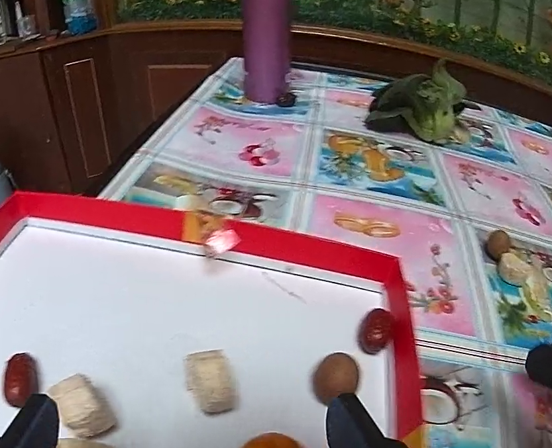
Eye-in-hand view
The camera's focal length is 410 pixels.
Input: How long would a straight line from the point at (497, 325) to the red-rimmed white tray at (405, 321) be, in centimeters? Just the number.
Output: 9.3
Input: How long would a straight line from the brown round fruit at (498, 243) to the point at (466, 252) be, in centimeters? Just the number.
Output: 2.9
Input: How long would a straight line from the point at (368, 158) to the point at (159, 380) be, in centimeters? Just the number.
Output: 31.4
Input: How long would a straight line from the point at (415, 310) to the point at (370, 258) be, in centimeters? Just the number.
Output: 4.6
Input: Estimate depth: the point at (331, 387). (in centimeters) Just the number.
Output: 17.4
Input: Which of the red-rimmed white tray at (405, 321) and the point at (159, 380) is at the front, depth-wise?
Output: point at (159, 380)
